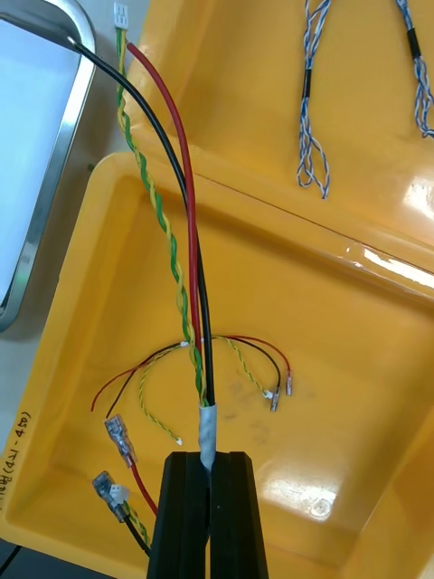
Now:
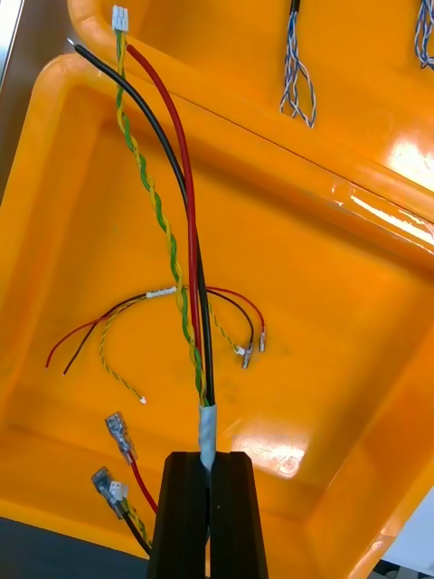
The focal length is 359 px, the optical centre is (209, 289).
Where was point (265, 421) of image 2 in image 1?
[295, 462]
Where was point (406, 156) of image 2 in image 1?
[416, 212]
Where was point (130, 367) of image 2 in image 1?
[166, 411]
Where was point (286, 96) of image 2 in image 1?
[302, 166]
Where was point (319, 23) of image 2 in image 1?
[328, 105]
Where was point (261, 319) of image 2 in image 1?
[287, 365]
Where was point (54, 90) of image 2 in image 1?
[106, 180]
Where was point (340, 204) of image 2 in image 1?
[355, 263]
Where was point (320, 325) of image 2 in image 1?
[344, 369]
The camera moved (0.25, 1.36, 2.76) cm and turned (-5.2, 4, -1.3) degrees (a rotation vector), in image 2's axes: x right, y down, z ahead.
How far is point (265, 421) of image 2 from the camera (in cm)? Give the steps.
Match in image 1: (295, 462)
Lens distortion: small
Without the rotation = (295, 462) rotated by (5.2, -4, 1.3) degrees = (263, 423)
Shift in x = 263 - 265 = -2 px, too small to triangulate
Depth ~ 31.6 cm
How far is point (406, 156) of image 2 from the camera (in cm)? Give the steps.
Match in image 1: (416, 212)
Lens distortion: small
Without the rotation = (416, 212) rotated by (5.2, -4, 1.3) degrees = (390, 185)
Shift in y = 185 - 156 = 29 px
Pixels from centre = 185 - 289 = -104 px
Depth = (focal length * move down - pixels from centre * move ahead) / shift = (359 * 1.36 - (-104) * 2.76) / 29 = (488.24 - (-287.04)) / 29 = 775.28 / 29 = 26.7 cm
